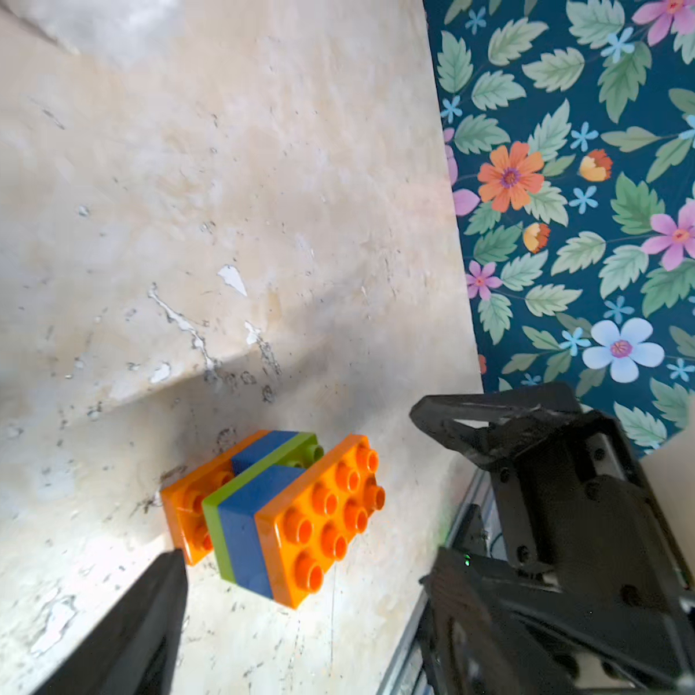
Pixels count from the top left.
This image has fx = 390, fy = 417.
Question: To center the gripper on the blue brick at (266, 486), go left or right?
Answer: left

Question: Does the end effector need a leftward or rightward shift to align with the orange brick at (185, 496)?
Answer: left

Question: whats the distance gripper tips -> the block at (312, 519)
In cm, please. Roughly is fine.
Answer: about 4 centimetres

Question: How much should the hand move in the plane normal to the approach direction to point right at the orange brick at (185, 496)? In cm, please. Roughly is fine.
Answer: left by 5 centimetres / down by 4 centimetres

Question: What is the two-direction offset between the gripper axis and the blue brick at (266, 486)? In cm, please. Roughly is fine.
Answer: left by 2 centimetres / down by 2 centimetres

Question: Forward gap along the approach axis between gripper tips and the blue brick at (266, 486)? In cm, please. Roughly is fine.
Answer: about 5 centimetres

